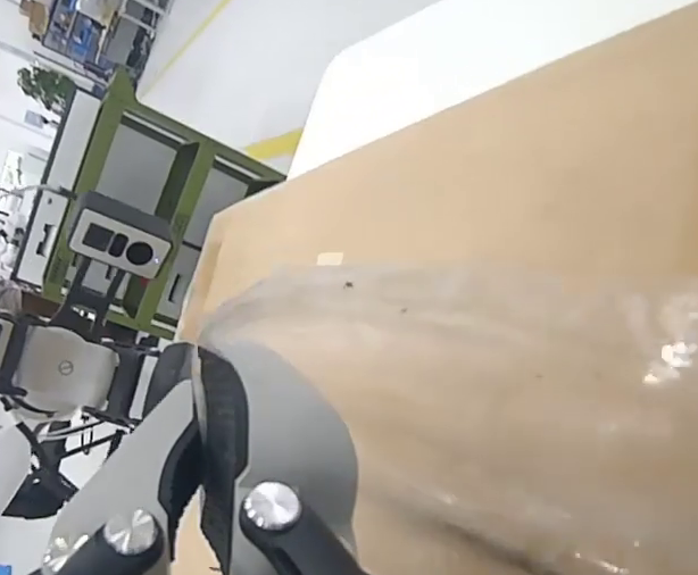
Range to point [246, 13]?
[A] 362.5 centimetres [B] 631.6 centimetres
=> A
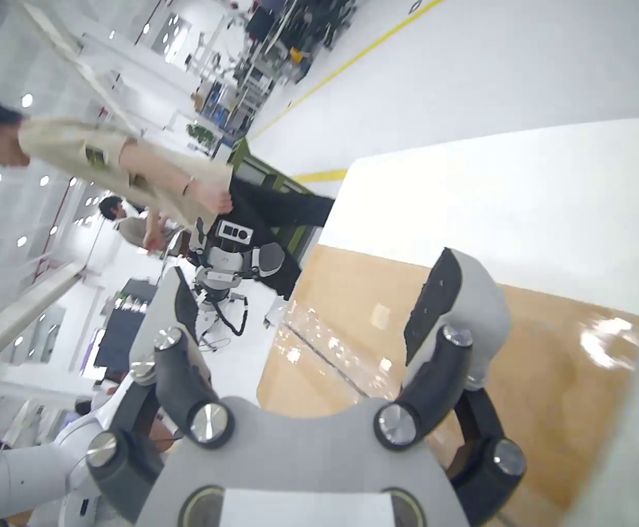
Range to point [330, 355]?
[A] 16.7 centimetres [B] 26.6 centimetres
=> B
